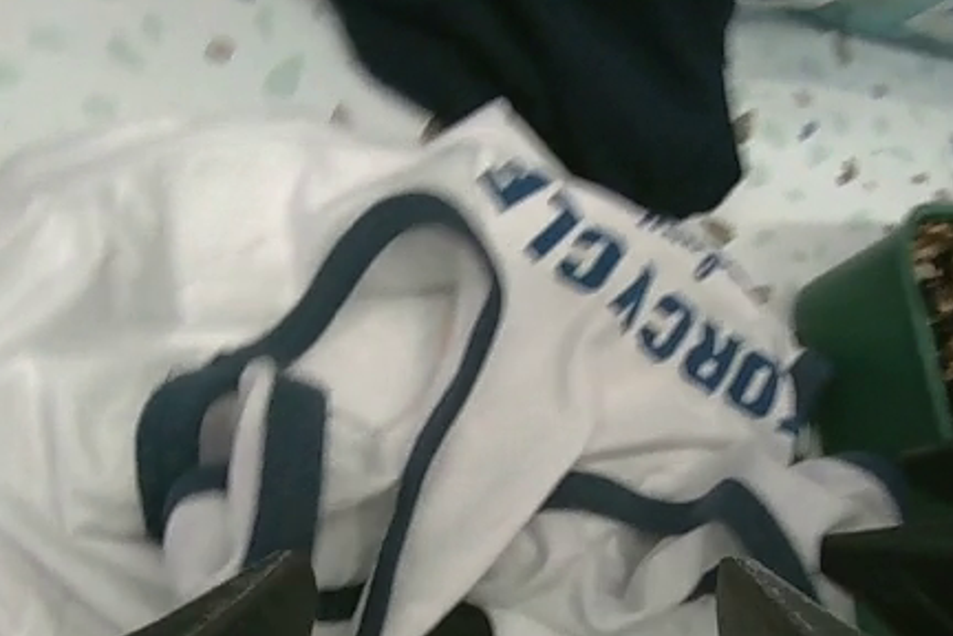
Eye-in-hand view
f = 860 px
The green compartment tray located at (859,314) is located 29.9 centimeters from the end effector's fingertips.
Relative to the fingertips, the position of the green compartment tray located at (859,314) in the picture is higher.
